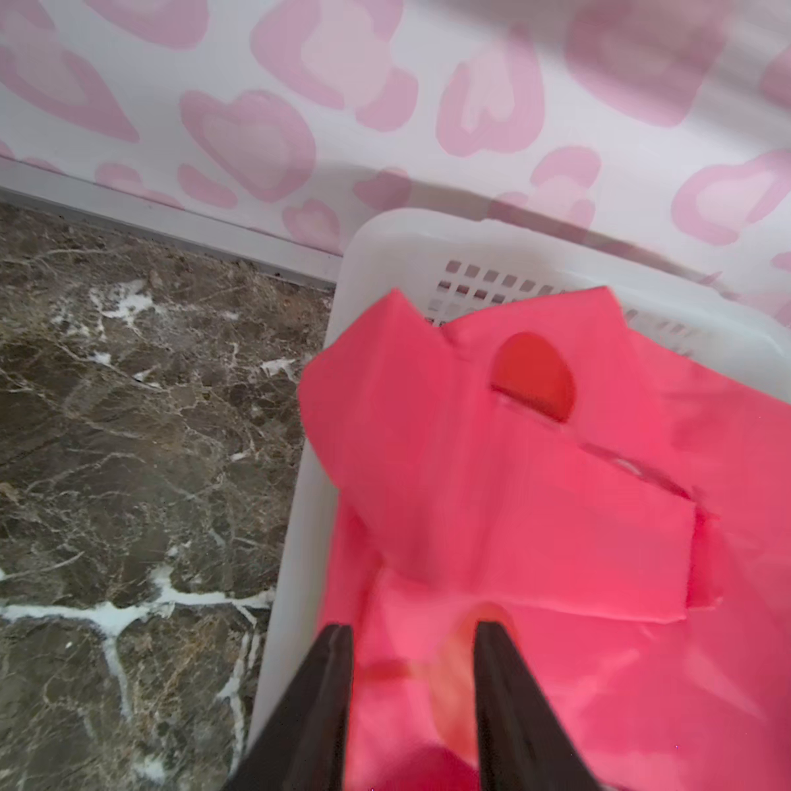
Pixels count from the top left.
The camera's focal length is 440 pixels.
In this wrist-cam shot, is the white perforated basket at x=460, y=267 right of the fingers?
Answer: Yes
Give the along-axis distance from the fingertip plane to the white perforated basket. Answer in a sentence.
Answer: Along the tool axis, the white perforated basket sits beyond the tool tip by 18.0 cm.
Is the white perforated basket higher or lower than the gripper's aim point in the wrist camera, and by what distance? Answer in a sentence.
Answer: Aligning the fingers with the white perforated basket, as seen in the wrist camera, takes a vertical move of 3.7 cm up.
